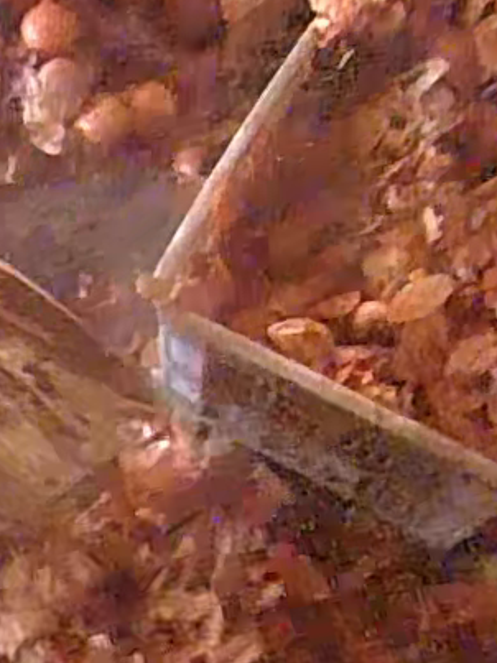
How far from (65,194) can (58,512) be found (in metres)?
0.421

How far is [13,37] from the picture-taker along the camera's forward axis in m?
1.164

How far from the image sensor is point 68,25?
118.5 cm

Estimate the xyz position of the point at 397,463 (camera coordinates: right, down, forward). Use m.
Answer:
(0.143, 0.127, 0.943)

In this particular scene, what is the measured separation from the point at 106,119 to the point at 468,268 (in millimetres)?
509

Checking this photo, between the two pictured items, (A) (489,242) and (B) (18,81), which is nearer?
(A) (489,242)

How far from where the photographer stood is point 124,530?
92.2 centimetres

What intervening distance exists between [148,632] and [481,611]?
1.029 ft

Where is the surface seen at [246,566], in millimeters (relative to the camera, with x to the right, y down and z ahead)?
(-3, 220, 912)

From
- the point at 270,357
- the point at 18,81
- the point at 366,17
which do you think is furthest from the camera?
the point at 18,81

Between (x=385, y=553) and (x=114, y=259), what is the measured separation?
1.603 ft

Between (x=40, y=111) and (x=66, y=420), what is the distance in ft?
1.481

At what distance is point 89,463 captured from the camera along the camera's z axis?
2.928 feet

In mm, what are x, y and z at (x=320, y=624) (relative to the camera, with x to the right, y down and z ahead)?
(66, 272, 906)

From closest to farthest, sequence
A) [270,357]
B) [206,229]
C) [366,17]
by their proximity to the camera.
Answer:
[270,357], [206,229], [366,17]

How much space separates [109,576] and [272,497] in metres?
0.172

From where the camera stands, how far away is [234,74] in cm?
130.1

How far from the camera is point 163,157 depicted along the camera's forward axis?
1.201 m

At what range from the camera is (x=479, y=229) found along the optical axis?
2.889 ft

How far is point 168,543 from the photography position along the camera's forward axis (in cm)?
92.1

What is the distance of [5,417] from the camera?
84.8 cm

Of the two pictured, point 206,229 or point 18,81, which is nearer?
point 206,229
